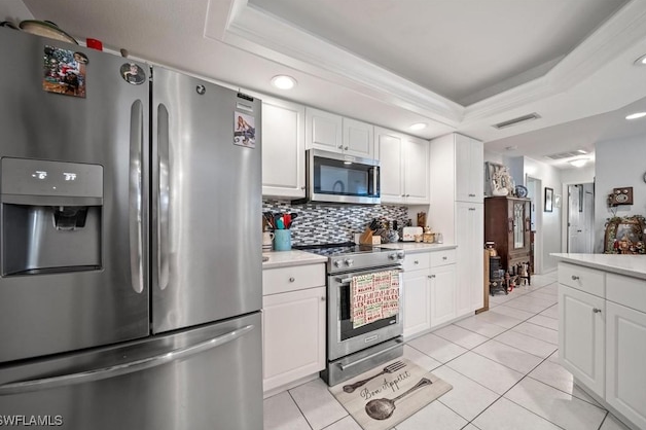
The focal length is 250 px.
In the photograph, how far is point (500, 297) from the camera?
394cm

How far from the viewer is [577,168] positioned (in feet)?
18.8

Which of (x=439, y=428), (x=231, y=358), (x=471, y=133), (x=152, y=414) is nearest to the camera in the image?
(x=152, y=414)

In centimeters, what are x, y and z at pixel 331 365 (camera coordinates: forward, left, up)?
(183, -6, -109)

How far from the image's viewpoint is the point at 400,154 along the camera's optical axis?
9.49 feet

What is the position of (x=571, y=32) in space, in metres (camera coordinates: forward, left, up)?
(1.79, -1.76, 1.30)

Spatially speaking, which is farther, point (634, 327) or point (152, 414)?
point (634, 327)

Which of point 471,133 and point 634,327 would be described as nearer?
point 634,327

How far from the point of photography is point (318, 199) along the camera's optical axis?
7.23 feet

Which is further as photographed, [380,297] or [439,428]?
[380,297]

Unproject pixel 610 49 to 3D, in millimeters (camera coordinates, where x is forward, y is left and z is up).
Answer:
(1538, -1752, 1007)

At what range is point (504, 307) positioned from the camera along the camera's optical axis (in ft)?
11.5

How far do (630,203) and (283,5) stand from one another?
545 centimetres

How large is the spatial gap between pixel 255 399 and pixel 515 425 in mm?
1502

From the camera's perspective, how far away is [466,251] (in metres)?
3.01

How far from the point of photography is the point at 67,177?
83cm

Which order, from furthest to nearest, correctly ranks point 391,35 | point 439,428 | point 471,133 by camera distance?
1. point 471,133
2. point 391,35
3. point 439,428

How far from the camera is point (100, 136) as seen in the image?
0.89m

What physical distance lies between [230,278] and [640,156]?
5842 millimetres

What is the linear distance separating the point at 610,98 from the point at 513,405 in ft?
8.12

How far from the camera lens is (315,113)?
226 cm

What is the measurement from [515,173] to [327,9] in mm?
5074

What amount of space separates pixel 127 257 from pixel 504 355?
2868 millimetres
